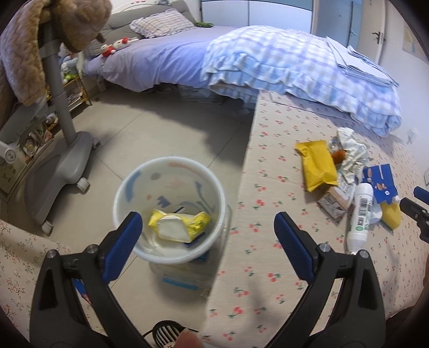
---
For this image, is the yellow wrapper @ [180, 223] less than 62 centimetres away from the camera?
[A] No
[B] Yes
B
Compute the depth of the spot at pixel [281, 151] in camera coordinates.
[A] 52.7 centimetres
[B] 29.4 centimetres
B
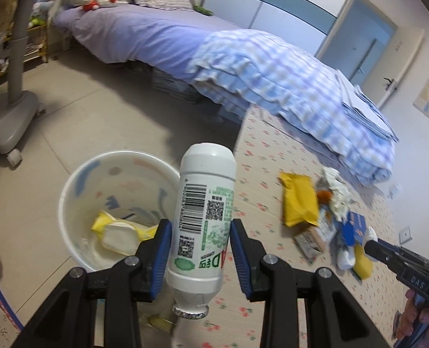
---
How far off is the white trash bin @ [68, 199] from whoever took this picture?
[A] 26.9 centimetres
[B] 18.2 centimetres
B
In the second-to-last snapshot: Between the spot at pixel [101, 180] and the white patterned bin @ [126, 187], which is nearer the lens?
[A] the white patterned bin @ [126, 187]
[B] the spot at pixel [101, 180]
A
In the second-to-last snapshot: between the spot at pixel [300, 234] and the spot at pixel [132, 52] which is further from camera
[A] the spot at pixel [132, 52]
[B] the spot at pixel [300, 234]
A
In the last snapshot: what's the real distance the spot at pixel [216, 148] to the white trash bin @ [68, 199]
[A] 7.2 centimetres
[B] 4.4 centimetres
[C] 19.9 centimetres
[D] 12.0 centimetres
C
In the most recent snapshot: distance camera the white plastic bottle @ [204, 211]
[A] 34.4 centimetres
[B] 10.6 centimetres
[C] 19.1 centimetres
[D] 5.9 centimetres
B
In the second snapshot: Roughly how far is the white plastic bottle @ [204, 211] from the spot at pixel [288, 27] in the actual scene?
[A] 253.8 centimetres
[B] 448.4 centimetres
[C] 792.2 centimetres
A
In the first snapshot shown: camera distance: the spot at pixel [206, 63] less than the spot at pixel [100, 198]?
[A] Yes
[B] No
A
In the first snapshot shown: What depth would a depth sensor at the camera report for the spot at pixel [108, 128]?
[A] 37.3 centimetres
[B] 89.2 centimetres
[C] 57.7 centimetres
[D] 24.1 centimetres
B
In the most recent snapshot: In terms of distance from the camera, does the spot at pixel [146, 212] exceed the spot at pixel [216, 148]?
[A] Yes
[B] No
A
